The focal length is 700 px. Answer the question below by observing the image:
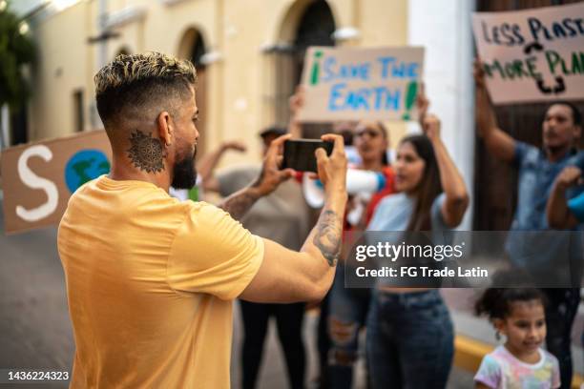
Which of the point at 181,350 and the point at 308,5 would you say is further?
the point at 308,5

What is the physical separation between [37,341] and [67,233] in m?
0.86

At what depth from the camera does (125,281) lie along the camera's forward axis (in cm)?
150

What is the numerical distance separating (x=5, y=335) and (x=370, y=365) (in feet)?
4.85

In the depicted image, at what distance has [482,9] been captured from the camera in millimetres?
5910

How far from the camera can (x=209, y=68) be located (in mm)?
10359

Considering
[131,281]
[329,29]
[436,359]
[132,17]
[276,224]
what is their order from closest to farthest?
[131,281]
[436,359]
[276,224]
[132,17]
[329,29]

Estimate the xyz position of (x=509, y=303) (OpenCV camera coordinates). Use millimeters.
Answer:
(695, 350, 2254)

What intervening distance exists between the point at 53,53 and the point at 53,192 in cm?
87

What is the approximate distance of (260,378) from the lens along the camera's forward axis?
440 centimetres

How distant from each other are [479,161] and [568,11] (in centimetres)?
386

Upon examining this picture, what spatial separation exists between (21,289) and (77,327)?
1.05m

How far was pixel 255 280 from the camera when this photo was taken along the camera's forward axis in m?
1.53

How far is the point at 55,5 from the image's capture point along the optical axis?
8.72ft

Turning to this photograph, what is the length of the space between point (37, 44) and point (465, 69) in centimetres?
405

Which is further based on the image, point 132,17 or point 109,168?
point 132,17

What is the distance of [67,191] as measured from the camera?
230cm

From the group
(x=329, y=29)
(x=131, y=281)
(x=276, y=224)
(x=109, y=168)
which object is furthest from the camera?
(x=329, y=29)

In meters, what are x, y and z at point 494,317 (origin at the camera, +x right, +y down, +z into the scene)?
(0.66, 0.40, 2.30)

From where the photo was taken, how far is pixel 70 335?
7.45 ft

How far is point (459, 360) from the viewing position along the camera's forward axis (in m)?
3.04

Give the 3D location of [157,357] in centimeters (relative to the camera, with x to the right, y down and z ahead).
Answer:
(-29, 36, 155)

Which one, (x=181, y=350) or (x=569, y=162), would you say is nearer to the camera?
(x=181, y=350)
